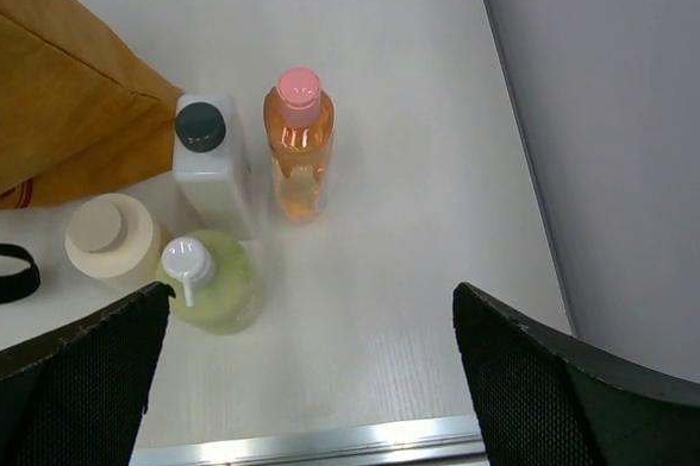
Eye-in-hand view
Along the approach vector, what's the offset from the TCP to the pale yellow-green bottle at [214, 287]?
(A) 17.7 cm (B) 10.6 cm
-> (B) 10.6 cm
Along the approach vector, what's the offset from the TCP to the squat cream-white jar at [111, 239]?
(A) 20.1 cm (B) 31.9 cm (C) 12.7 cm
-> (C) 12.7 cm
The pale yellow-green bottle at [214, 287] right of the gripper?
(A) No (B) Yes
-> (A) No
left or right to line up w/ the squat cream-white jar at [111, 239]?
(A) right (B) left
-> (B) left
